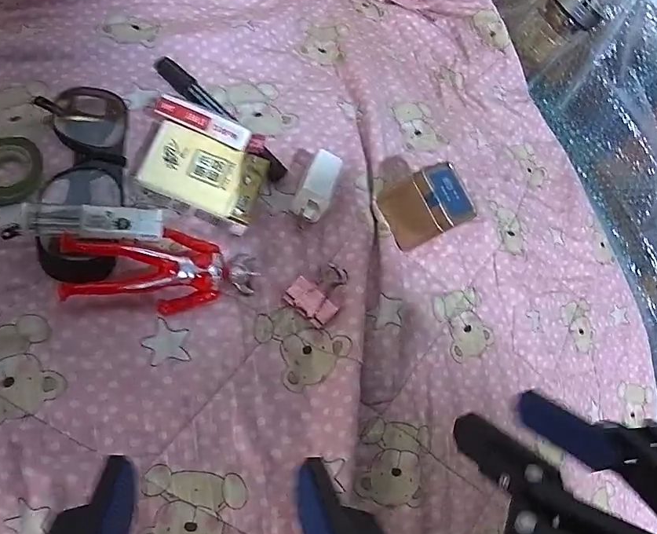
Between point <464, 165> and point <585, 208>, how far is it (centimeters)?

19.0

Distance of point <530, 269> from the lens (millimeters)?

434

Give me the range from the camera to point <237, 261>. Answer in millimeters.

298

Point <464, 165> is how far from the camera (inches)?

17.5

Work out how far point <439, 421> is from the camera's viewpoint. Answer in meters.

0.322

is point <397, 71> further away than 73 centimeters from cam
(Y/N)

N

